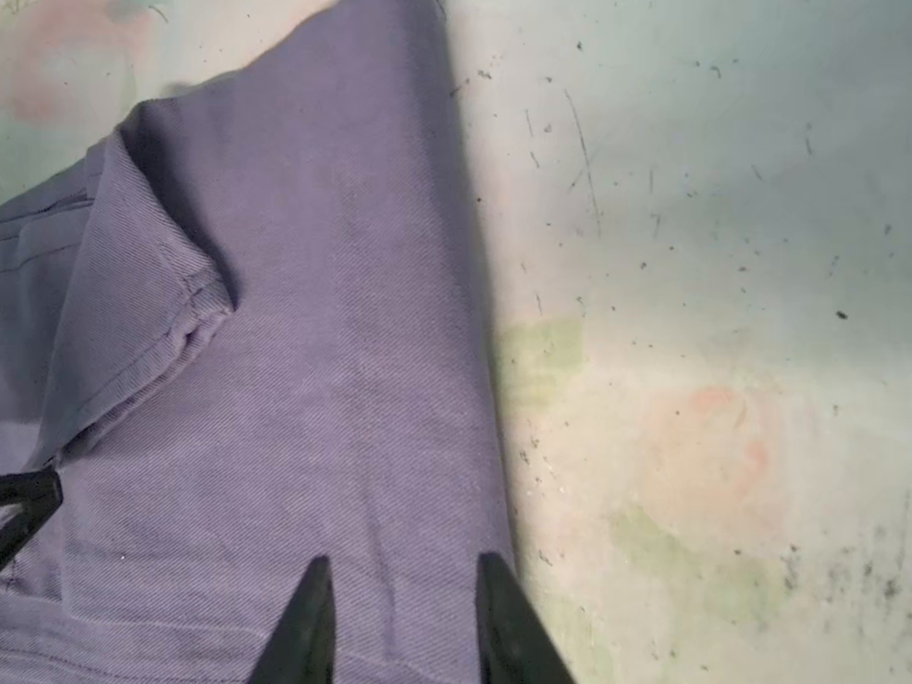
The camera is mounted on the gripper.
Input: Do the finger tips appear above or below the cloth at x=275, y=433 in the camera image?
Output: below
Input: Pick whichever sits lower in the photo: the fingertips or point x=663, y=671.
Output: point x=663, y=671
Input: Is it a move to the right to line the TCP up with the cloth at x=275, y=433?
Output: no
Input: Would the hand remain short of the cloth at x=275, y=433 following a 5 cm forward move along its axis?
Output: yes
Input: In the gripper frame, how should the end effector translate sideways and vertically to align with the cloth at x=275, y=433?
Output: 4.9 cm to the left; 6.1 cm down
